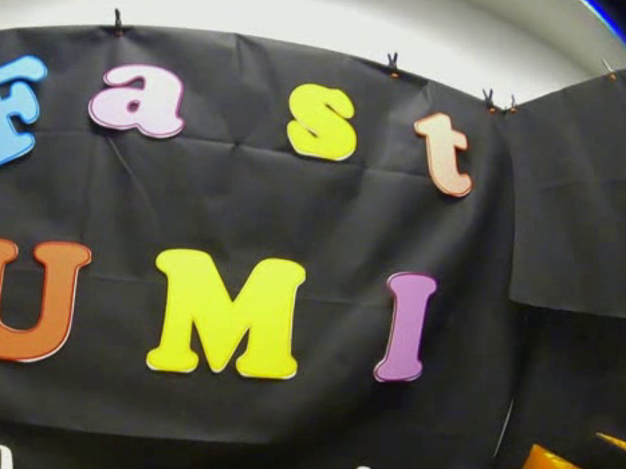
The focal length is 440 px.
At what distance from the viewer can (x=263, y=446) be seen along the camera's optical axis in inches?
33.63

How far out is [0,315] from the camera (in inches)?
27.36

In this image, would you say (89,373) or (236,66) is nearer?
(89,373)

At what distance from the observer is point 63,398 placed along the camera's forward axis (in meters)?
0.710

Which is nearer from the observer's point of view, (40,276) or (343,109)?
(40,276)

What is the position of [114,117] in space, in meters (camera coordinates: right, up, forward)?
(-0.423, 0.327, 0.895)

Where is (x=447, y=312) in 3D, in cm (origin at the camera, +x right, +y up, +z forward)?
(35.3, -19.0, 103.8)

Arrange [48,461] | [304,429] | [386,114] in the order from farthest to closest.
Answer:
[386,114] → [304,429] → [48,461]

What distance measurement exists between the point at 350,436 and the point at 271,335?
1.106 ft

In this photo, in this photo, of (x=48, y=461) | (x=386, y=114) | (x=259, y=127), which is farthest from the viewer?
(x=386, y=114)

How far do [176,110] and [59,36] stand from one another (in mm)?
402

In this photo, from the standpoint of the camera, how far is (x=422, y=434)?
94.0 centimetres

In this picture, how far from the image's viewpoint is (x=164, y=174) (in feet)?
2.959

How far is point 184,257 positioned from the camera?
885mm

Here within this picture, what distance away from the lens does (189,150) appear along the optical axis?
93.3cm

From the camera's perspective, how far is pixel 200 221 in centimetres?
91.6

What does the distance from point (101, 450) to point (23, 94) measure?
38.65 inches

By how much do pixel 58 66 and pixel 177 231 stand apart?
1.880ft

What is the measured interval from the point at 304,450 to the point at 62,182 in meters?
0.894

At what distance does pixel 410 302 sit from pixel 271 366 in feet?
1.240

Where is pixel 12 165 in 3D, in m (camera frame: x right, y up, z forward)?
(-0.640, 0.210, 0.781)

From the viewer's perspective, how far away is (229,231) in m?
0.932

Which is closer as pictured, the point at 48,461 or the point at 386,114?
the point at 48,461
